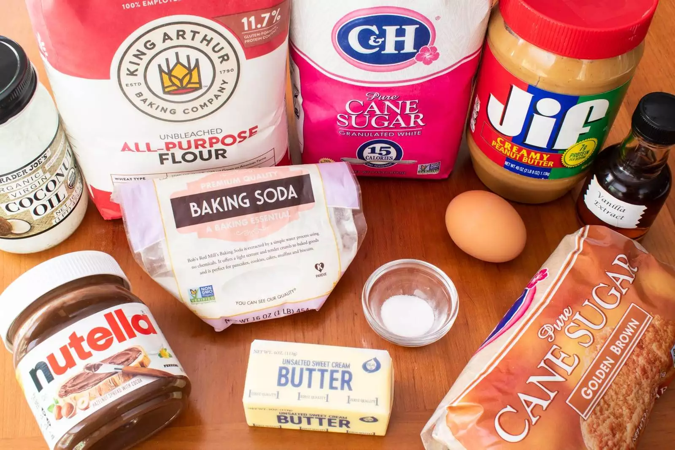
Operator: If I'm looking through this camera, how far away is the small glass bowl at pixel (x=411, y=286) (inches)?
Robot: Roughly 25.6 in.
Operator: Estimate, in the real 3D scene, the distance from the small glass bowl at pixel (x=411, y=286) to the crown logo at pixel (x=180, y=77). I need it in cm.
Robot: I'd say 19.9 cm.
